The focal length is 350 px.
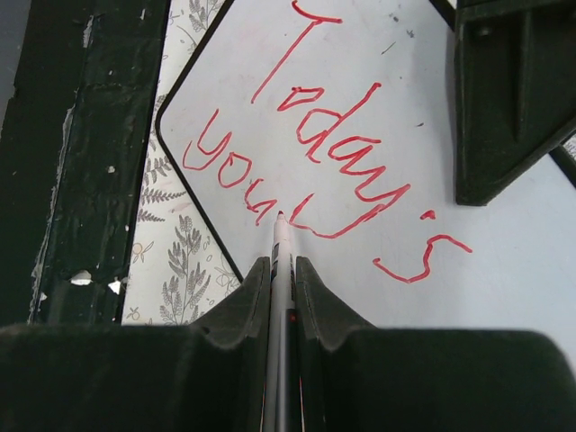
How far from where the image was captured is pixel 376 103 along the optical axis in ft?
0.59

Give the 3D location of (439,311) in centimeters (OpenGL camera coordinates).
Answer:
(8.0, -4.8, -18.5)

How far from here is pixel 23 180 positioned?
287 millimetres

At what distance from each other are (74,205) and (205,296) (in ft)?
0.44

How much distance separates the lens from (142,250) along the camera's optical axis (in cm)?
28.0

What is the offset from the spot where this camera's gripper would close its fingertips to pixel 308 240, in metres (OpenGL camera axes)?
(0.014, 0.006, -0.073)

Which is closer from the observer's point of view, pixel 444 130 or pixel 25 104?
pixel 444 130

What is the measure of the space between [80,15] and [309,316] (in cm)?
36.4

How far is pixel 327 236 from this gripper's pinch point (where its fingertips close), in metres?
0.07

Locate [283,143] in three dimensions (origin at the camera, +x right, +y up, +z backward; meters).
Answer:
(-0.003, 0.047, -0.219)

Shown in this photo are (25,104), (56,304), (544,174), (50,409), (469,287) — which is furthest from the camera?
(25,104)

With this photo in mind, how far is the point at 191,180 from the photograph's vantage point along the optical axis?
28.2cm

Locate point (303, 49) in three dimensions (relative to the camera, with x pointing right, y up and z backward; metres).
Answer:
(0.009, 0.096, -0.198)

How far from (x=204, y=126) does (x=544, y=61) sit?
0.20 metres

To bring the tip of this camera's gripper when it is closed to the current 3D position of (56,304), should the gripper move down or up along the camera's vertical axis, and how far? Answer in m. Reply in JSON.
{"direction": "down", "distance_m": 0.047}

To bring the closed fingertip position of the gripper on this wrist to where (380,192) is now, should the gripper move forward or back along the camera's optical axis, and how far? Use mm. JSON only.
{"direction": "forward", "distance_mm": 38}

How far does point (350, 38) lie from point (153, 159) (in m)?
0.19

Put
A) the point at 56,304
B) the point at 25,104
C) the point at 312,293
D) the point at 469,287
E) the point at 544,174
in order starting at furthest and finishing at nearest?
the point at 25,104, the point at 56,304, the point at 469,287, the point at 544,174, the point at 312,293

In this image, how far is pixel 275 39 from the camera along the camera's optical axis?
20.7 cm

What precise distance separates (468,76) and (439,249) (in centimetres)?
8.1

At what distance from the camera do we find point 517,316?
16.5 cm

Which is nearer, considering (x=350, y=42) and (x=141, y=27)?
(x=350, y=42)

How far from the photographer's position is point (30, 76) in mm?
303

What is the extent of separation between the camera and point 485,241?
16.5cm

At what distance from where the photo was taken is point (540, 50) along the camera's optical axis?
131 mm

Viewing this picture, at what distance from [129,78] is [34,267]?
17.5cm

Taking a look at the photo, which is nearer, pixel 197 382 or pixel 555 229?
pixel 197 382
